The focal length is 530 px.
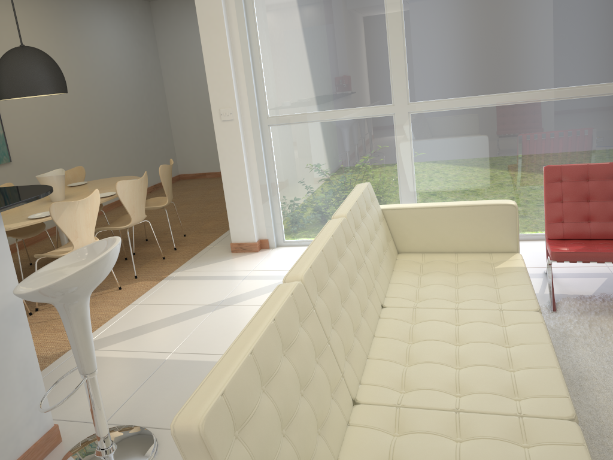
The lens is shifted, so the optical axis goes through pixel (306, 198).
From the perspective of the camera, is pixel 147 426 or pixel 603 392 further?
pixel 147 426

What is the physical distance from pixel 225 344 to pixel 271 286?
919 millimetres

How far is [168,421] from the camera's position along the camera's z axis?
8.72ft

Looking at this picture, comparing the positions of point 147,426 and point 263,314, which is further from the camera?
point 147,426

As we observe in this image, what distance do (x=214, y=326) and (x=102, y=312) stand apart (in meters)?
1.08

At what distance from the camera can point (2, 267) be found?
7.63ft

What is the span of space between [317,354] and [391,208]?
1679 mm

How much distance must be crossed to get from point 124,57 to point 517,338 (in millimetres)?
7846

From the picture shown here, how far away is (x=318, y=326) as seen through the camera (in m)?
1.81

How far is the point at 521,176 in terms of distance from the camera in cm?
450

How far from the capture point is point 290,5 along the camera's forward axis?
465 centimetres

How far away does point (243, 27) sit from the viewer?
15.6ft

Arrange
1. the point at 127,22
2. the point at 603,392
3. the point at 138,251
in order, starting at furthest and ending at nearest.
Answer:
the point at 127,22 → the point at 138,251 → the point at 603,392

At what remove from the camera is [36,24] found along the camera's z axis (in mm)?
6709

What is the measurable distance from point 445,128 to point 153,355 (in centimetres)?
295

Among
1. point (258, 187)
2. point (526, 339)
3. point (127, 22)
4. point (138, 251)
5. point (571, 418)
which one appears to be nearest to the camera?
point (571, 418)

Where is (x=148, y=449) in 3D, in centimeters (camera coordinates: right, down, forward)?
(-72, 114, 241)

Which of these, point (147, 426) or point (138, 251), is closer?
point (147, 426)

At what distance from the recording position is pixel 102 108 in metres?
7.89

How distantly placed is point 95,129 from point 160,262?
3404 mm

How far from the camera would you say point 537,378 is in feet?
6.30

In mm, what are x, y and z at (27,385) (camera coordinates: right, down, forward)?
(-1279, 855, 2427)

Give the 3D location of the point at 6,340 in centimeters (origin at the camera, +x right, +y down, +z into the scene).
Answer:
(-132, 62, 233)
